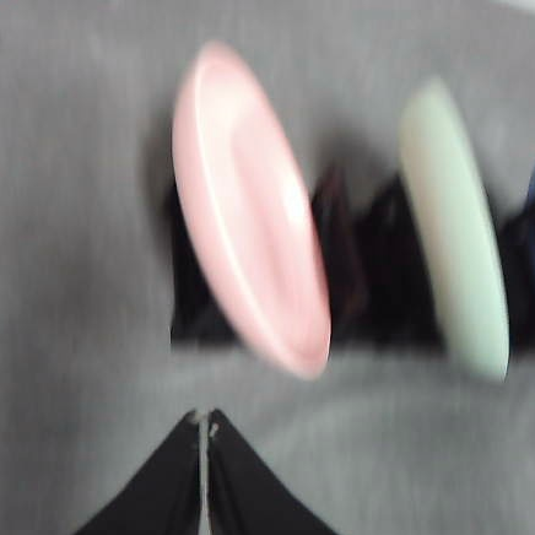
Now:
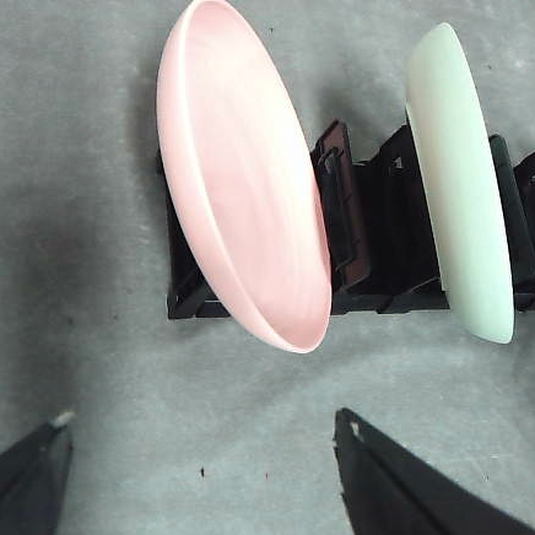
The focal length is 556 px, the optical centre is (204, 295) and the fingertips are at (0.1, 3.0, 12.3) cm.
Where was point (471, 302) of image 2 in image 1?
[467, 342]
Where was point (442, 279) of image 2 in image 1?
[438, 319]
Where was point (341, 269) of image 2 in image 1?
[341, 305]
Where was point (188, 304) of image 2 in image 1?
[190, 334]
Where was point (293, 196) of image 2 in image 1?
[295, 237]
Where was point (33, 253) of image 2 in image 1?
[44, 282]
